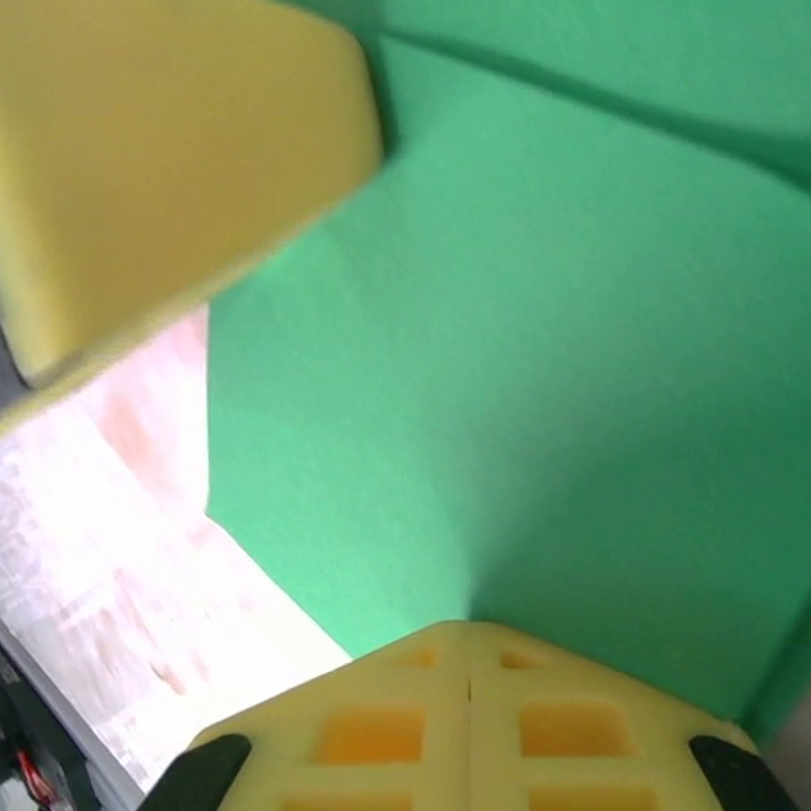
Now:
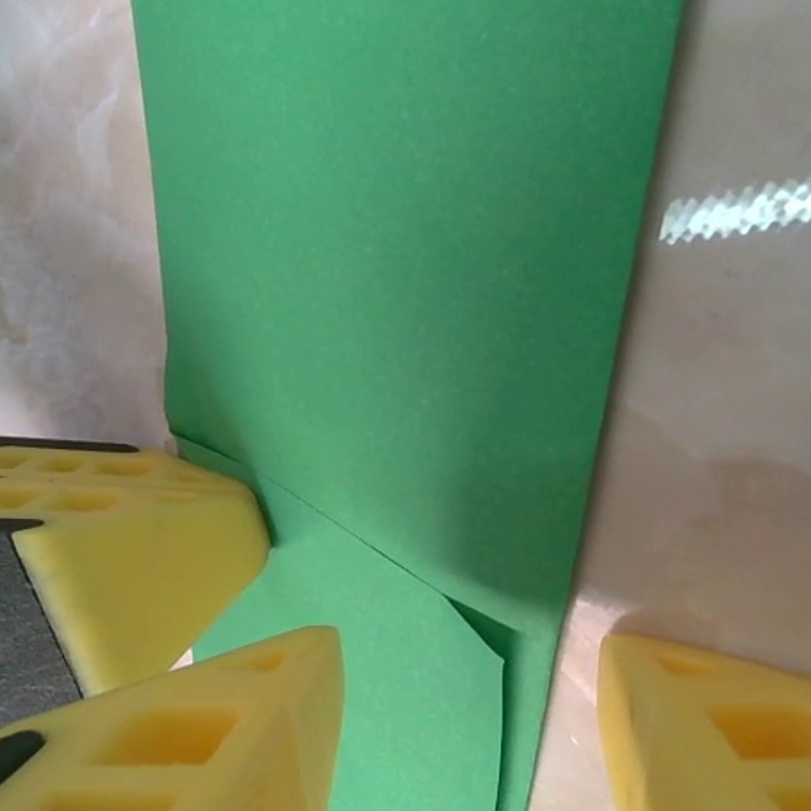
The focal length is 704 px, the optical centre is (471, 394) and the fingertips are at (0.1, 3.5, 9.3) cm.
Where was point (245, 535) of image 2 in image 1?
[338, 104]
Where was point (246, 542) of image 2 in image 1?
[340, 120]
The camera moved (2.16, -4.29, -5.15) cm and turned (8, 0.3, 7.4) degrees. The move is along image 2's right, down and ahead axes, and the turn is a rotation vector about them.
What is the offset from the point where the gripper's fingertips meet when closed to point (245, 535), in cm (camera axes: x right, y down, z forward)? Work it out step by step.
In image 1: (338, 104)
Lens distortion: small
Corrected for the turn = (338, 104) rotated by (-8, -0.3, -7.4) degrees = (312, 231)
Parallax in y = 231 - 535 = -304 px
Pixels from centre = 231 - 394 = -163 px
Depth = (focal length · move down - pixels from centre · move ahead) / parallax = (704 · (-4.29) - (-163) · (-5.15)) / (-304) = (-3020.16 - 839.45) / (-304) = -3859.61 / (-304) = 12.7 cm
Right of the camera = (x - centre x) · depth / focal length = (245 - 471) · 12.7 / 704 = -4.1 cm
Down from the camera = (y - centre y) · depth / focal length = (535 - 394) · 12.7 / 704 = 2.5 cm
Offset = (right, down, depth) - fingertips = (-4.1, 2.5, 12.7) - (0.1, 3.5, 9.3) = (-4.2, -1.0, 3.4) cm
Would the fingertips close on that exact spot? no
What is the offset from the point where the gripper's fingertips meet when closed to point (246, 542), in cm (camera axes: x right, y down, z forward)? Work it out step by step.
In image 1: (340, 120)
Lens distortion: small
Corrected for the turn = (340, 120) rotated by (-8, -0.3, -7.4) degrees = (315, 246)
Parallax in y = 246 - 542 = -296 px
Pixels from centre = 246 - 394 = -148 px
Depth = (focal length · move down - pixels from centre · move ahead) / parallax = (704 · (-4.29) - (-148) · (-5.15)) / (-296) = (-3020.16 - 762.2) / (-296) = -3782.36 / (-296) = 12.8 cm
Right of the camera = (x - centre x) · depth / focal length = (246 - 471) · 12.8 / 704 = -4.1 cm
Down from the camera = (y - centre y) · depth / focal length = (542 - 394) · 12.8 / 704 = 2.7 cm
Offset = (right, down, depth) - fingertips = (-4.1, 2.7, 12.8) - (0.1, 3.5, 9.3) = (-4.2, -0.8, 3.5) cm
Would the fingertips close on that exact spot? no
